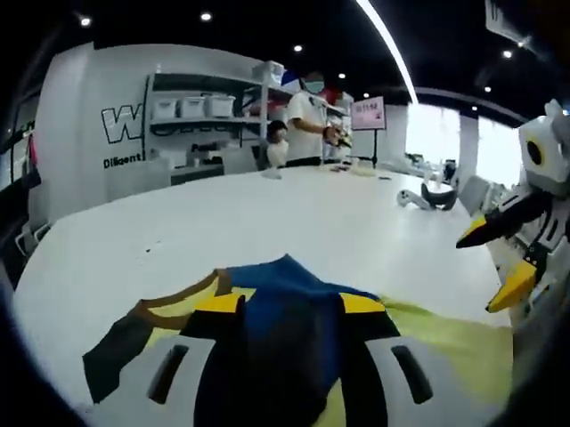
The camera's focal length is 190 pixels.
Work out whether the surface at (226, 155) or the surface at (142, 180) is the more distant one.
The surface at (226, 155) lies farther out.
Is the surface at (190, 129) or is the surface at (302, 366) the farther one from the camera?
The surface at (190, 129) is the more distant one.
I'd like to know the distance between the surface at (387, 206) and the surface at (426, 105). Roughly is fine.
Around 17 ft, point to point.
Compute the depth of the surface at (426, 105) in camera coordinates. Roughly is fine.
Roughly 11 ft from the viewpoint.
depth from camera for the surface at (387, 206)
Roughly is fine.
2 ft, roughly.
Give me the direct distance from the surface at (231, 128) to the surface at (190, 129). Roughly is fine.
approx 2 ft
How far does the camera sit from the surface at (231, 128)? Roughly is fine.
Approximately 9 ft.
